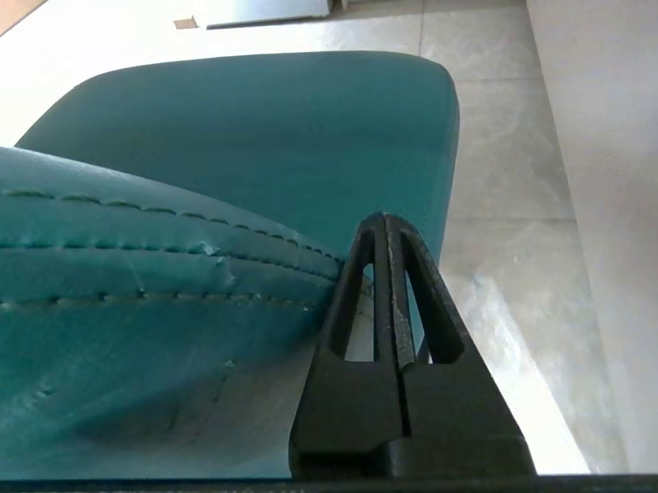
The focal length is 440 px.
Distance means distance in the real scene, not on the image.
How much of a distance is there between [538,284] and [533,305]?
1.82 inches

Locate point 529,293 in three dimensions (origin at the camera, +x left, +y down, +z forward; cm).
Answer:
(-38.3, 9.0, 83.2)

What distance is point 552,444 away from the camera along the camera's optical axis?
686mm

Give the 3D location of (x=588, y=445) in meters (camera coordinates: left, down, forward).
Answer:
(-0.406, 0.312, 0.672)

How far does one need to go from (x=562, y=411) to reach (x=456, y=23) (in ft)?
4.547

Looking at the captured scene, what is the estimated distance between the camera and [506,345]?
0.792 meters

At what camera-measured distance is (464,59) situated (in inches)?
55.80

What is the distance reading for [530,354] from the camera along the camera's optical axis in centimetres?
77.0

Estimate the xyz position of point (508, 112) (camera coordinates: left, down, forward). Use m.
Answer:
(-0.491, -0.366, 1.192)

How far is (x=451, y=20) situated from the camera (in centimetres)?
160.1

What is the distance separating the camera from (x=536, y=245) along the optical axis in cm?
89.0

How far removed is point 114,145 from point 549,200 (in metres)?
0.913

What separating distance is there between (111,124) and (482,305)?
716 mm

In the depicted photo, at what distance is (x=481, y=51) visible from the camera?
4.671 feet

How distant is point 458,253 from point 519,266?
0.120m

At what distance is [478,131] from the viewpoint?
115.9 cm

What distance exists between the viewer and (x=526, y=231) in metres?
0.913
